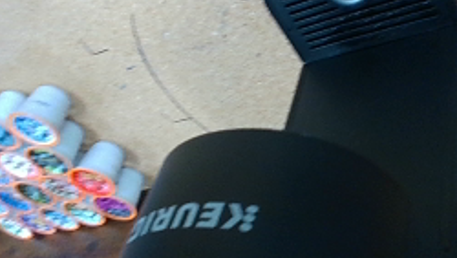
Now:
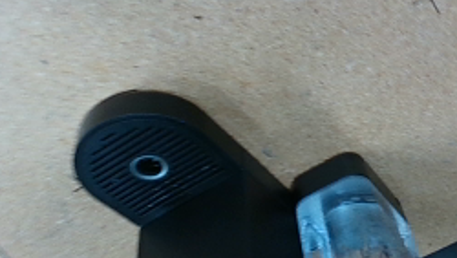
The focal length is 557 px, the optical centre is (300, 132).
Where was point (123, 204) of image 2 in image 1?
[297, 27]
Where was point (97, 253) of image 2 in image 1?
[241, 85]
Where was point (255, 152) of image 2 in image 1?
out of view
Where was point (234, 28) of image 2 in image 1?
out of view
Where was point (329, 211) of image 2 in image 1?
out of view
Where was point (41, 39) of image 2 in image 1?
out of view
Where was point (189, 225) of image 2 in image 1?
[372, 74]
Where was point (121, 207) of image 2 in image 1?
[294, 31]
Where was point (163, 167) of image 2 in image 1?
out of view
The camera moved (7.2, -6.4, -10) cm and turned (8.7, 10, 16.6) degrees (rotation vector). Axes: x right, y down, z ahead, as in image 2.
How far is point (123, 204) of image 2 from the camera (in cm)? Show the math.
Same point in image 1: (297, 27)
Lens distortion: small
Corrected for the turn = (297, 27) rotated by (-8.7, -10, -16.6) degrees = (183, 130)
Parallax in y = 130 − 204 = -74 px
Pixels from centre = 130 − 132 = -2 px
Depth = (focal length × move down − pixels from centre × move ahead) ÷ parallax = (557 × (-6.4) − (-2) × (-10)) ÷ (-74) = (-3564.8 − 20) ÷ (-74) = -3584.8 ÷ (-74) = 48.4 cm
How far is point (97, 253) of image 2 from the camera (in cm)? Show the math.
Same point in image 1: (241, 85)
Lens distortion: small
Corrected for the turn = (241, 85) rotated by (-8.7, -10, -16.6) degrees = (142, 203)
Parallax in y = 203 − 253 = -50 px
Pixels from centre = 203 − 132 = 71 px
Depth = (focal length × move down − pixels from centre × move ahead) ÷ parallax = (557 × (-6.4) − 71 × (-10)) ÷ (-50) = (-3564.8 − (-710)) ÷ (-50) = -2854.8 ÷ (-50) = 57.1 cm
